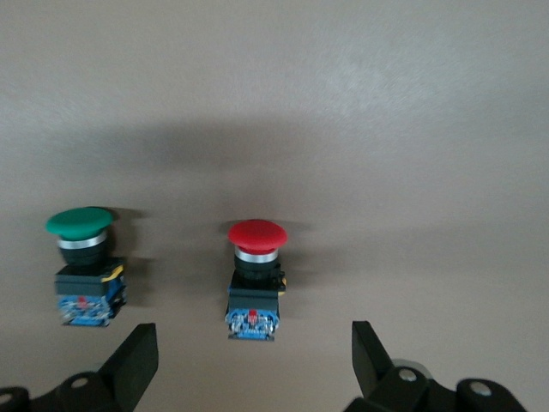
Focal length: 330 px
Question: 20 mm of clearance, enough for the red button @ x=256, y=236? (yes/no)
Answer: No

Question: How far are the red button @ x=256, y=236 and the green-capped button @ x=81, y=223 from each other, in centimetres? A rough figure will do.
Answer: 11 cm

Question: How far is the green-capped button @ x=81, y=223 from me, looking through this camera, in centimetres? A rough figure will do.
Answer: 21 cm

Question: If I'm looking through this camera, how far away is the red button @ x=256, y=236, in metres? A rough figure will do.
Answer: 0.21 m

